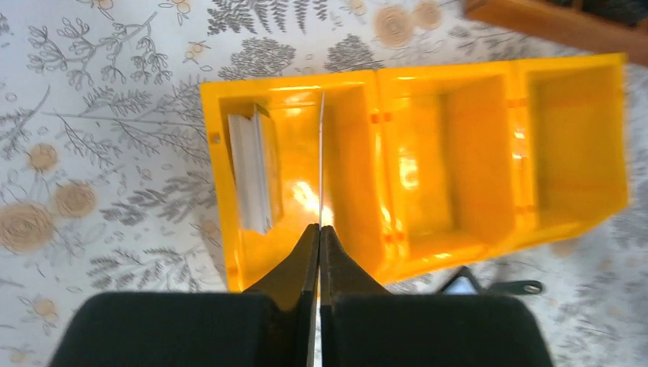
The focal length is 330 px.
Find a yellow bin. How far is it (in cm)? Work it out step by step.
Pixel: (475, 166)
Edges: (412, 67), (428, 271)
Size in pixels = √((428 - 412)² + (271 - 67)²) = 205 px
Real size ≈ 17.7 cm
Distance from the camera = focal length · real size / size in pixels = 330 · 17.7 / 205 = 28.5 cm
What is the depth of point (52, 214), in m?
0.256
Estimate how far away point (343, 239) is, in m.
0.318
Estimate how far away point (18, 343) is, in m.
0.256
